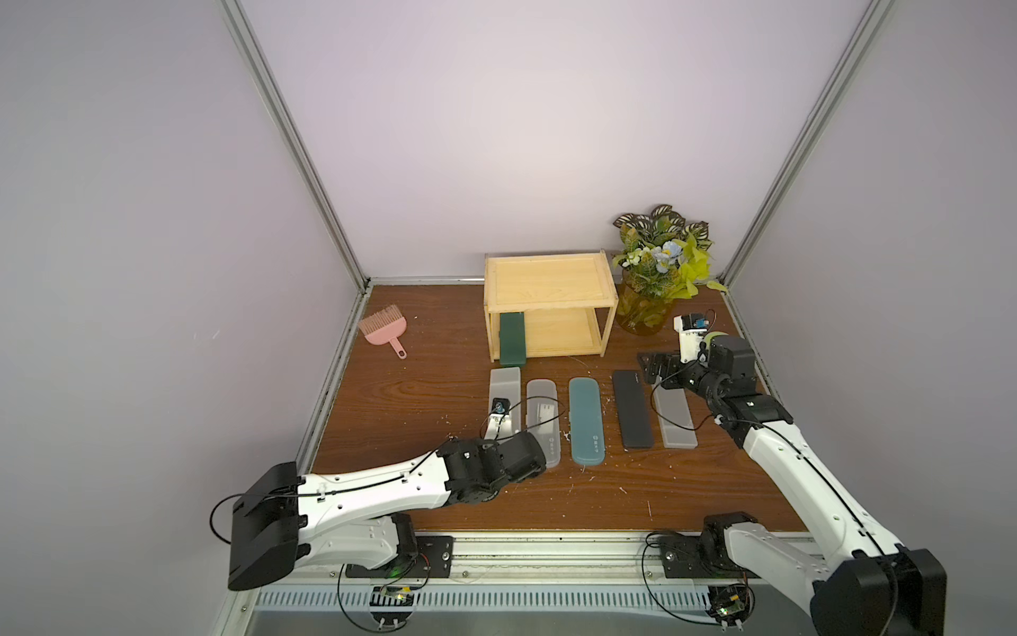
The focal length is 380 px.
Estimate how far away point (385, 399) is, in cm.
97.8
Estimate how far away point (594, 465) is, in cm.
86.5
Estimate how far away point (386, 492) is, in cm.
47.7
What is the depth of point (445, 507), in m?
0.536
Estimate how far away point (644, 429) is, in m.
0.912
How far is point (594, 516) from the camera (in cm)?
79.9
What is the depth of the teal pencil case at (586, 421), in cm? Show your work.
Real size ≈ 21.7 cm
Endpoints: (584, 377), (589, 465)
Apparent size = sqrt((589 - 584)^2 + (465 - 377)^2) = 88 px
Distance = focal length * real size / apparent size = 380 * 21.7 / 88 = 93.7 cm
